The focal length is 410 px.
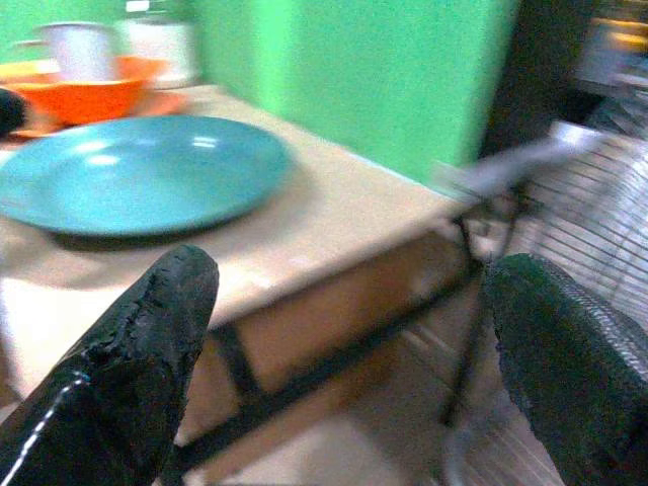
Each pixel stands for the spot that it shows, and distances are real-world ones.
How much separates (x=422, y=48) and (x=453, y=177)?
112 millimetres

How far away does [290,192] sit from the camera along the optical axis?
34.7cm

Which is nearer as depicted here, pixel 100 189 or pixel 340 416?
pixel 100 189

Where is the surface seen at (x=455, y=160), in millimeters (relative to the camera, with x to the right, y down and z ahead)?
(113, -67, 353)

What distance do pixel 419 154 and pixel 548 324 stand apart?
1.060 ft

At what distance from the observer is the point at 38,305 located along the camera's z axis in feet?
0.742

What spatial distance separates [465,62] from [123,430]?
33.3cm

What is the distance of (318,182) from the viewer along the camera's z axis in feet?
1.202

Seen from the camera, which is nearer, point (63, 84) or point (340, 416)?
point (63, 84)

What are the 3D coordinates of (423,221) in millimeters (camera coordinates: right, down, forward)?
(78, -14, 320)

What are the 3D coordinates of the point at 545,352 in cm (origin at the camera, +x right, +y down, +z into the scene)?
(4.1, 2.1, 7.5)

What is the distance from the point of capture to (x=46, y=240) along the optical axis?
0.277 metres

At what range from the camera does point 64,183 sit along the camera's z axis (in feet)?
1.079

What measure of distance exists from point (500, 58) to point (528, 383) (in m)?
0.289

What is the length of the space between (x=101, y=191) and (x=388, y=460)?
0.752m

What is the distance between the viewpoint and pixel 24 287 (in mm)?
239

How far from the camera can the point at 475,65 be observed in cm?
30.9

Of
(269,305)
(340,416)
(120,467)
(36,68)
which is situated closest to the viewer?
(120,467)

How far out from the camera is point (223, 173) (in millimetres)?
362

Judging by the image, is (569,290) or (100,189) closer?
(569,290)

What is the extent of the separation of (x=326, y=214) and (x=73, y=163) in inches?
8.78

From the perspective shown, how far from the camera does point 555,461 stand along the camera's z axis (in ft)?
0.238

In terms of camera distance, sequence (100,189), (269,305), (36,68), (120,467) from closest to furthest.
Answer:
(120,467) → (269,305) → (100,189) → (36,68)
